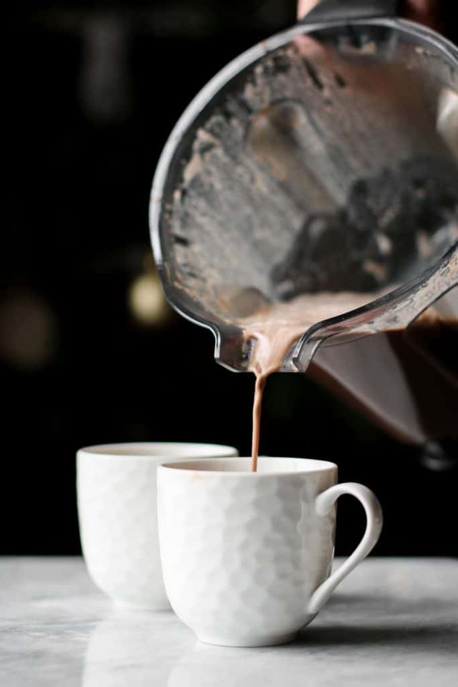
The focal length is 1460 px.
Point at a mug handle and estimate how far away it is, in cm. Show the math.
Location: (361, 547)
Opposite edges: (317, 612), (361, 484)
Size in pixels = √((361 − 317)² + (612 − 484)²) = 135 px
Actual size ≈ 6.4 cm
Depth = focal length × actual size ÷ size in pixels = 1460 × 6.4 ÷ 135 = 69.2 cm
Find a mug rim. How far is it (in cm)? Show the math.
Location: (247, 462)
Opposite edges: (159, 466), (337, 466)
Size in pixels = 337 − 159 = 178 px
Actual size ≈ 8.9 cm
Depth = focal length × actual size ÷ size in pixels = 1460 × 8.9 ÷ 178 = 73.0 cm
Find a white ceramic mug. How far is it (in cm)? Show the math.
Location: (253, 544)
Opposite edges: (164, 575), (378, 503)
Size in pixels = √((378 − 164)² + (575 − 503)²) = 226 px
Actual size ≈ 10.6 cm
Depth = focal length × actual size ÷ size in pixels = 1460 × 10.6 ÷ 226 = 68.5 cm
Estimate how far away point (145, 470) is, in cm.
76.0
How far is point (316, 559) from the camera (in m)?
0.693
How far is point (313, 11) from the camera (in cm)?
83.0
